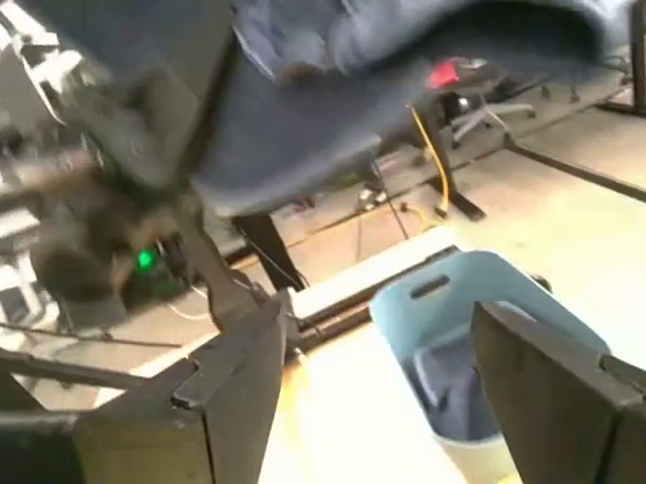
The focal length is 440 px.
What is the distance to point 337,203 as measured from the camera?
145.62 inches

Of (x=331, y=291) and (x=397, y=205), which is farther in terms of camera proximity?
(x=397, y=205)

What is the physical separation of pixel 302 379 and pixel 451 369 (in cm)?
25.2

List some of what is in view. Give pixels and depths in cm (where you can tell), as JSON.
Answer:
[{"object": "hat", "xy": [364, 54]}, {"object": "blue bin", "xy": [474, 280], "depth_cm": 60.9}]

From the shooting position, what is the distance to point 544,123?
3465mm

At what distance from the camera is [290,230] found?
11.840 ft

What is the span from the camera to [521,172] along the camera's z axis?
2.947 meters

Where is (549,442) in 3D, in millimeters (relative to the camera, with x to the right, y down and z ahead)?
(39, 34, 72)

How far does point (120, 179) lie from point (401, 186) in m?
3.375

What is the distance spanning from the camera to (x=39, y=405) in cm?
71.1

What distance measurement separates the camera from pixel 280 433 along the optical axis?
24.53 inches

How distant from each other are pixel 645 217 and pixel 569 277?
567mm

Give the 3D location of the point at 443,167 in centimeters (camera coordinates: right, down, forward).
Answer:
(80.8, -49.9, 289.3)

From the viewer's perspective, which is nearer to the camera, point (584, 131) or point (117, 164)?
point (117, 164)

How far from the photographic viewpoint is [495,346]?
90 mm

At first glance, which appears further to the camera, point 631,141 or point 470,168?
point 470,168

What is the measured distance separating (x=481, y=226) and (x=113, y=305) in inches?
99.39

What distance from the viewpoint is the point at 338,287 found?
881mm
